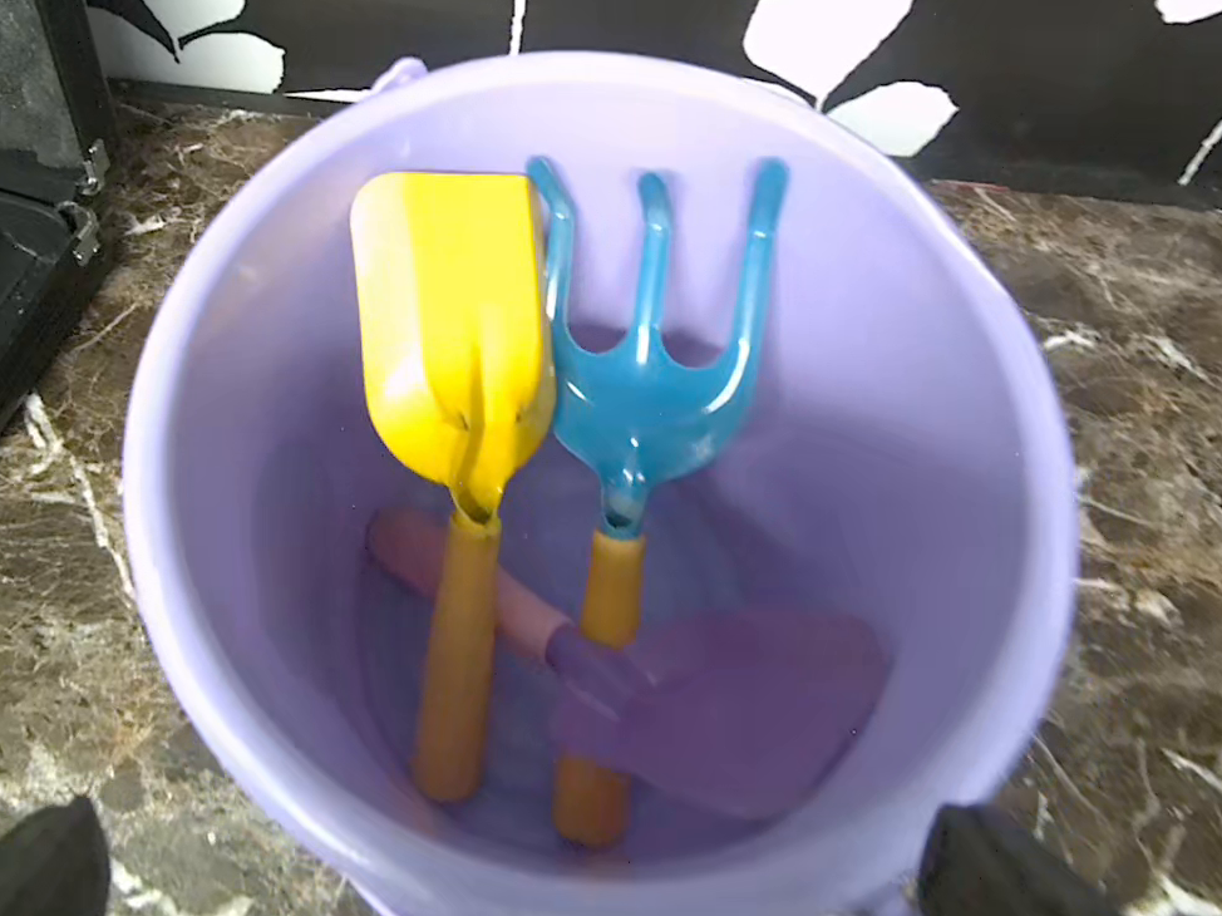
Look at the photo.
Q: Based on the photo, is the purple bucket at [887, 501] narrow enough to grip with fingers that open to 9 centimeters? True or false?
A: false
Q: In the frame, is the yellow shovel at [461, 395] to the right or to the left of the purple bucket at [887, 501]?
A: left
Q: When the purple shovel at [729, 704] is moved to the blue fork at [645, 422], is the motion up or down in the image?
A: up
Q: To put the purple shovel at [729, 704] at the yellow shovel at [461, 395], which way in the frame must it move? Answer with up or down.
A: up
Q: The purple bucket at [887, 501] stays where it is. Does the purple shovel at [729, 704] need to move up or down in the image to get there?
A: up
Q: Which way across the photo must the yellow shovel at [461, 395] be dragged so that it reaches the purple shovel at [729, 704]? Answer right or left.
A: right
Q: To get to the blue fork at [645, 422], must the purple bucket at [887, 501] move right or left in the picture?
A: left
